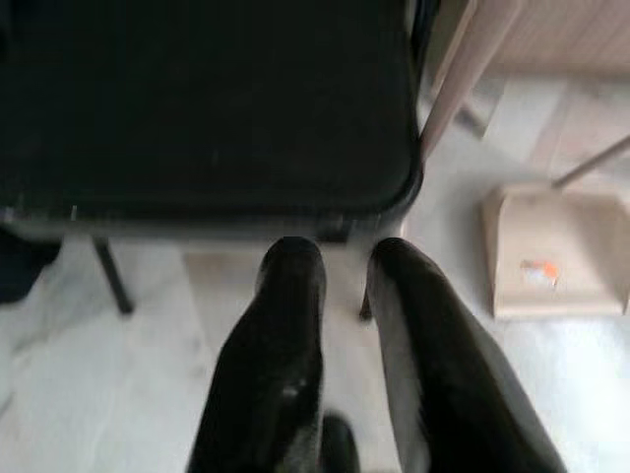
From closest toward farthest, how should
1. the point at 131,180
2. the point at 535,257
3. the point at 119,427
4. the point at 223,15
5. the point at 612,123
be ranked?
the point at 131,180, the point at 223,15, the point at 119,427, the point at 535,257, the point at 612,123

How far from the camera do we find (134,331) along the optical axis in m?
0.693

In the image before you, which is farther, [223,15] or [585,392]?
[585,392]

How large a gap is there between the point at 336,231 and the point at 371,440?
1.531ft

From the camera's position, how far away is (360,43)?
39.3 centimetres

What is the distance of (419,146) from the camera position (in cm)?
35.5

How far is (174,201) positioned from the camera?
32.9cm

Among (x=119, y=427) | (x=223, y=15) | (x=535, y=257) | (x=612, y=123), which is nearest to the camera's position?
(x=223, y=15)

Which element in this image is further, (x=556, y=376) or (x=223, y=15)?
(x=556, y=376)

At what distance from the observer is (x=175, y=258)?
2.434 ft

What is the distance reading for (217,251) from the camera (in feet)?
2.462

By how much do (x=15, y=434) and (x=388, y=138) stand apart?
0.729m

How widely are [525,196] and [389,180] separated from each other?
546 millimetres

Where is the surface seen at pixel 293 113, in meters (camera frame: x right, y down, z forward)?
(-0.024, -0.110, 0.360)

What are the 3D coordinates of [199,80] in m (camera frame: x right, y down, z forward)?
(-0.113, -0.145, 0.371)

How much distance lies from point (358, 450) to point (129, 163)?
21.94 inches

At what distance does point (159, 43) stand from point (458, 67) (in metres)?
0.300

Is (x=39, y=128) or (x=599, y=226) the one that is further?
(x=599, y=226)

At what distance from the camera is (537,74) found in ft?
2.989

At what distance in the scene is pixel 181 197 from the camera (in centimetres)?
33.0

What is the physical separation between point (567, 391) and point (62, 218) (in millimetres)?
797

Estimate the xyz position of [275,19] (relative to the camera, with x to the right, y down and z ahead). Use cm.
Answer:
(-4.7, -21.9, 40.4)

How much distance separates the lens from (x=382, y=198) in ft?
1.102
